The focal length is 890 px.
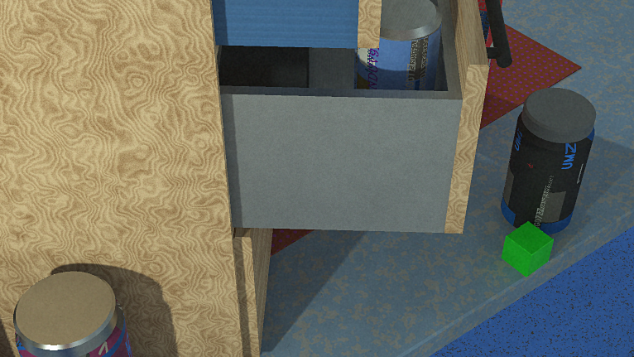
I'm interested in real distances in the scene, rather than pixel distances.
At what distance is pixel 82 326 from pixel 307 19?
9.62 inches

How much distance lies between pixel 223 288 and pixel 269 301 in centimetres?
13.0

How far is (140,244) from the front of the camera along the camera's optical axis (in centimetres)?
59.8

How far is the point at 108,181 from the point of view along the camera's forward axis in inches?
22.02

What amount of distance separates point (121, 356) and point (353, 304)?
8.77 inches

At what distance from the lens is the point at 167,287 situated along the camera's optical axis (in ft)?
2.06

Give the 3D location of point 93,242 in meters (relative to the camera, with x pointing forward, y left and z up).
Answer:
(0.598, 0.150, -0.043)

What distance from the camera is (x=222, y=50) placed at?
732 millimetres

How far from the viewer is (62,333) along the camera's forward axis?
563mm

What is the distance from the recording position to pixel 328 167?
56.0cm

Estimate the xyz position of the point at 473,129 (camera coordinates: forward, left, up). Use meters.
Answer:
(0.532, -0.093, 0.029)

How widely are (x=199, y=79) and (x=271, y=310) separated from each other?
0.967 ft

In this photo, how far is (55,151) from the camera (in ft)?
1.78

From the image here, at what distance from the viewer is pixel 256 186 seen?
1.881 feet
